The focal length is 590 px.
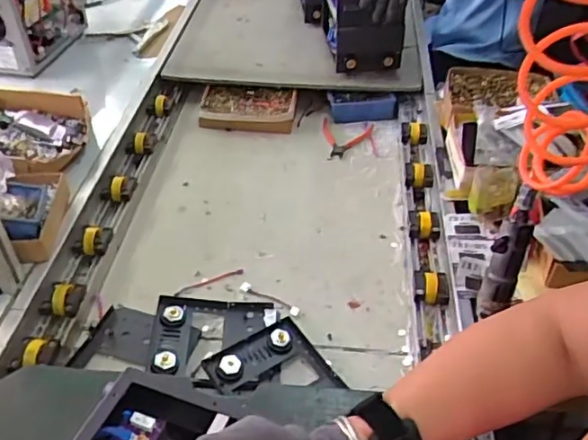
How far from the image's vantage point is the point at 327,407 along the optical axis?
27.78 inches

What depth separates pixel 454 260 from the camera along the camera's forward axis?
0.892m

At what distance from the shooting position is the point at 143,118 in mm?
1241

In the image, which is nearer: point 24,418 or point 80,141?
point 24,418

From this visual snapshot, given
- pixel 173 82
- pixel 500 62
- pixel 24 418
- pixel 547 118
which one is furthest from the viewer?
pixel 500 62

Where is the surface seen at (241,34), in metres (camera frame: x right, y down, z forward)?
(-0.137, -0.483, 1.528)

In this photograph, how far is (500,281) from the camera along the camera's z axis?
761 millimetres

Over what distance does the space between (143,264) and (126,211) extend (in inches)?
5.07

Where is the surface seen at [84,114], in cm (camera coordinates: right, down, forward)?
(-40.8, -20.6, 114.4)

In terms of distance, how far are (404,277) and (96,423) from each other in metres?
0.579

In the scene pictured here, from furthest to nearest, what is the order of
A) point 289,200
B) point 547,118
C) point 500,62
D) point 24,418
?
point 500,62, point 289,200, point 24,418, point 547,118

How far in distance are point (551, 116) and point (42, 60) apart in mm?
1135

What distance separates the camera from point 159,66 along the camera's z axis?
4.602ft

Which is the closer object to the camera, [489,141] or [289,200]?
[489,141]

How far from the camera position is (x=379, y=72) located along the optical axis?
1.362m

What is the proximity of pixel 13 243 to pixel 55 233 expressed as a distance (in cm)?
8.0

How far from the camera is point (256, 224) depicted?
1.077m

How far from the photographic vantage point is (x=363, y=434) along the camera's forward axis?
16.28 inches

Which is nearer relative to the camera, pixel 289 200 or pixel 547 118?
pixel 547 118

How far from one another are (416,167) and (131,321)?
0.592m

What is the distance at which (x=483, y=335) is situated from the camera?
0.449 metres

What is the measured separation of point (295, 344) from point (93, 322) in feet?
1.038

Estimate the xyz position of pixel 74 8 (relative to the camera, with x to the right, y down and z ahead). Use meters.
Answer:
(-0.551, -0.530, 1.470)
